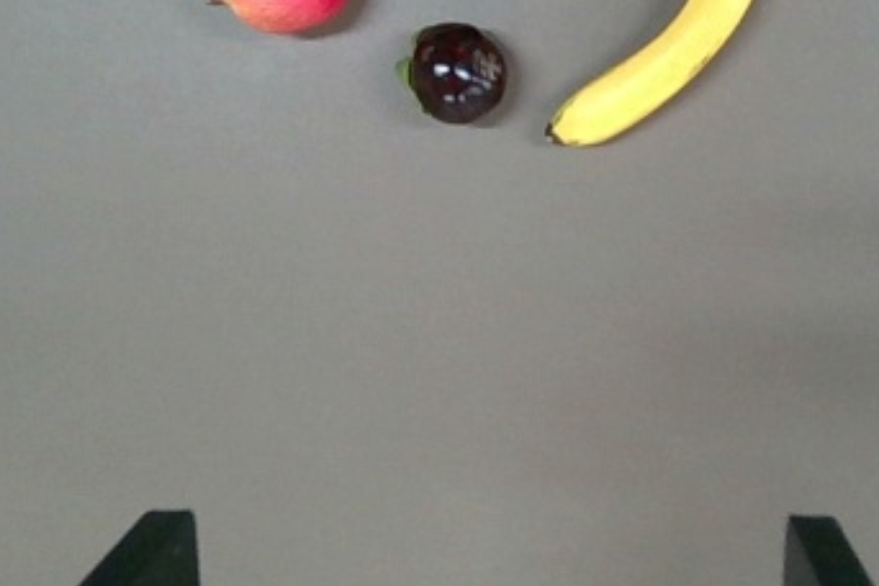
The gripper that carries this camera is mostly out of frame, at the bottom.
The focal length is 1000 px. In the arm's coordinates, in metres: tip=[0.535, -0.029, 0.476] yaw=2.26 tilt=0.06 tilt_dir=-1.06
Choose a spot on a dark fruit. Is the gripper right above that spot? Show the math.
Dark fruit: pixel (456, 65)
Spot straight below the gripper: (582, 229)
Gap right in the picture ≈ -0.070 m
Gap up in the picture ≈ 0.104 m
Picture right, in the arm's axes = (cos(yaw), sin(yaw)) = (cos(2.26), sin(2.26)) = (-0.636, 0.772)
Picture up, in the arm's axes = (-sin(yaw), cos(yaw)) = (-0.772, -0.636)
Move = gap right × picture right + gap up × picture up = -0.070 × (-0.636, 0.772) + 0.104 × (-0.772, -0.636) = (-0.036, -0.120) m
Target = tip + move = (0.535, -0.029) + (-0.036, -0.120) = (0.499, -0.149) m
Length of the move = √((-0.036)² + (-0.120)²) = 0.125 m
Lined up (within 0.02 m)? 0.125 ≥ 0.02, so no
